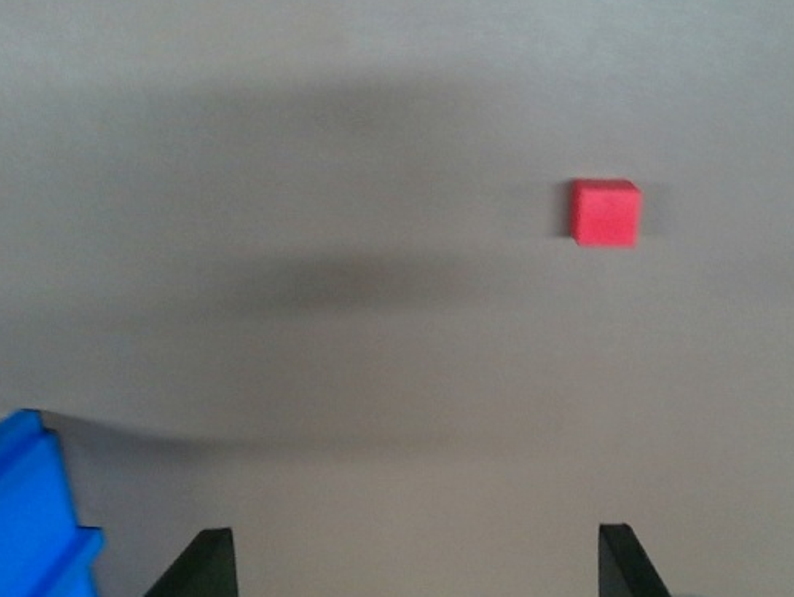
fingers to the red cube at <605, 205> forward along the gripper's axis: 217mm
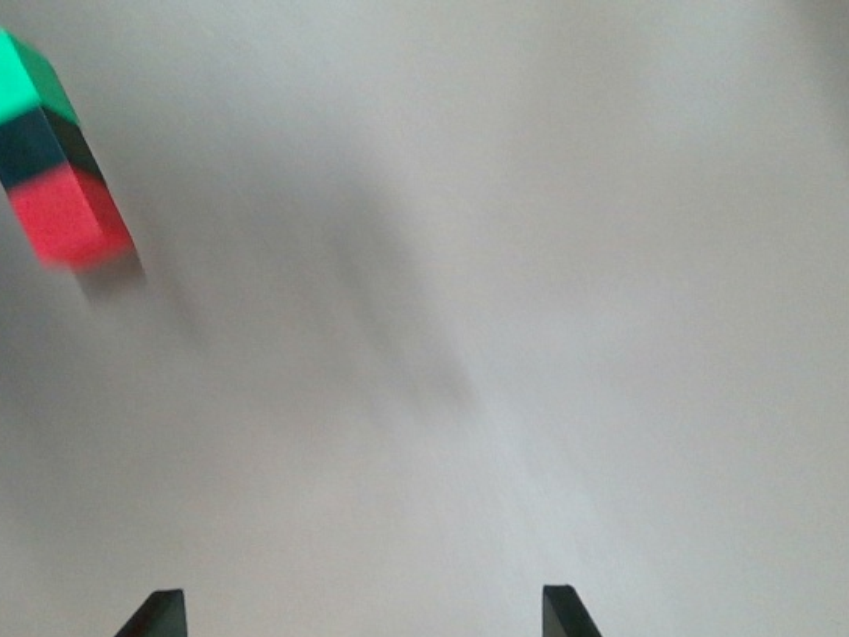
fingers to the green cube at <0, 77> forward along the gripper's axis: 142mm
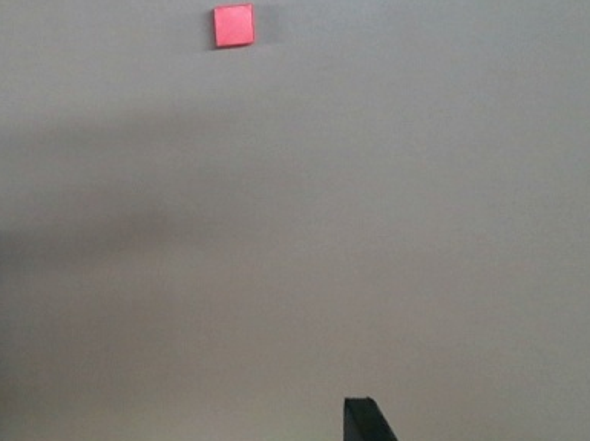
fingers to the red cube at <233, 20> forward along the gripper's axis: 395mm
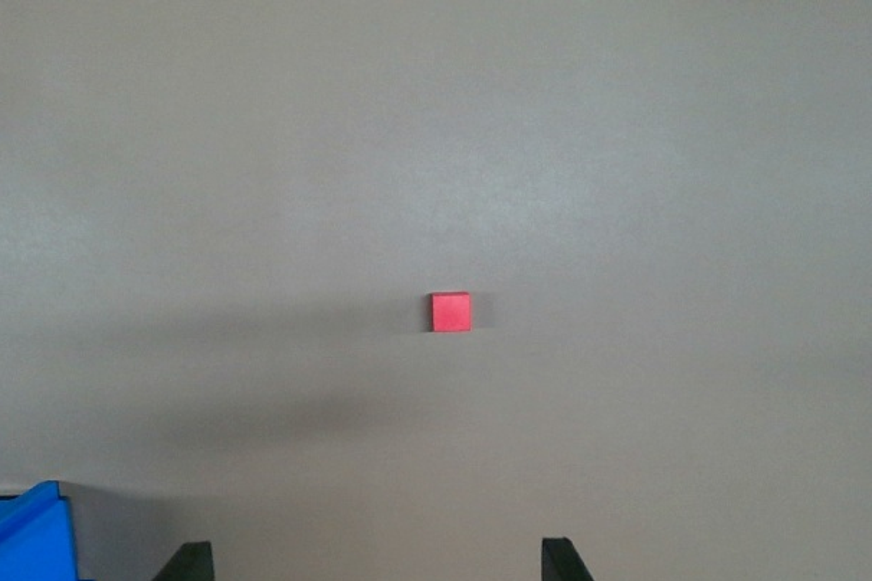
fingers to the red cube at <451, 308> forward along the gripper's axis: 369mm
